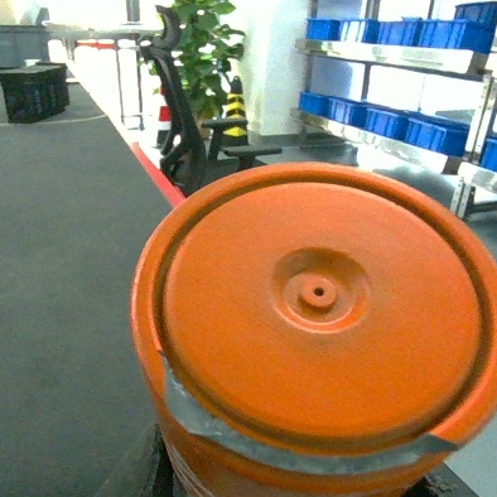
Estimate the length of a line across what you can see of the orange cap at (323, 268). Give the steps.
Actual size ~ 3.9 cm
Edges: (313, 164), (342, 454)
Apparent size = sqrt((342 - 313)**2 + (454 - 164)**2) = 291 px
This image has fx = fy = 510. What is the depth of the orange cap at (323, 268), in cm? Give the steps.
Depth = focal length * actual size / apparent size = 510 * 3.9 / 291 = 6.8 cm
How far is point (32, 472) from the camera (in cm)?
36.9
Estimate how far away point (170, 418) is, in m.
0.064
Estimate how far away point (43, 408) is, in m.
0.421
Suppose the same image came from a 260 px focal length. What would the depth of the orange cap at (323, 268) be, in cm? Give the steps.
Depth = focal length * actual size / apparent size = 260 * 3.9 / 291 = 3.5 cm
